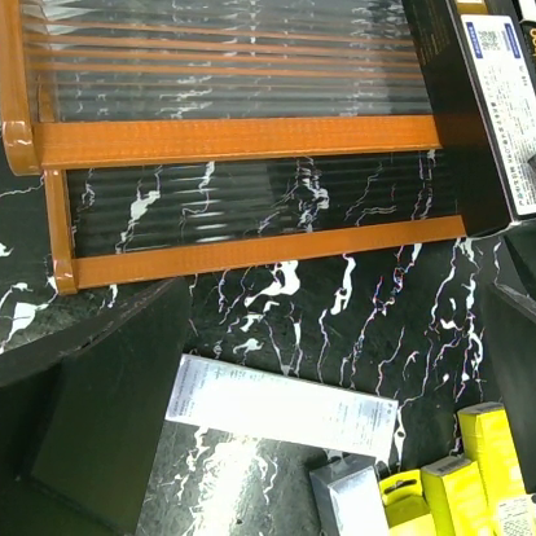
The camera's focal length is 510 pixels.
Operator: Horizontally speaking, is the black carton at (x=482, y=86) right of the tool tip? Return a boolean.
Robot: True
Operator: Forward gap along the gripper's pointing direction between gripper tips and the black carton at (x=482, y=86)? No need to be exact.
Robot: 6 inches
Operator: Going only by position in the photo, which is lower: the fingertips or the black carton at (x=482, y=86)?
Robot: The fingertips
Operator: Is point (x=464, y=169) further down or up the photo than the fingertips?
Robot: Up
